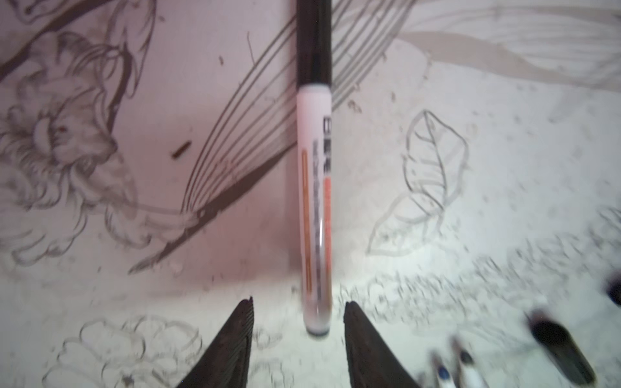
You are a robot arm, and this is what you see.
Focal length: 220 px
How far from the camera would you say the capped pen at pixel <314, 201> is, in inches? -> 3.6 inches
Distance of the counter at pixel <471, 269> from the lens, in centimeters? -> 11.0 centimeters
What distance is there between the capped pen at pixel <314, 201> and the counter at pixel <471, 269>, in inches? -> 3.5 inches
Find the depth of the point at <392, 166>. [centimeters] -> 9.8 centimeters
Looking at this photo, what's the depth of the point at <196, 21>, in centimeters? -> 8.4 centimeters
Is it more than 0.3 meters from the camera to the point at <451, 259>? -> no
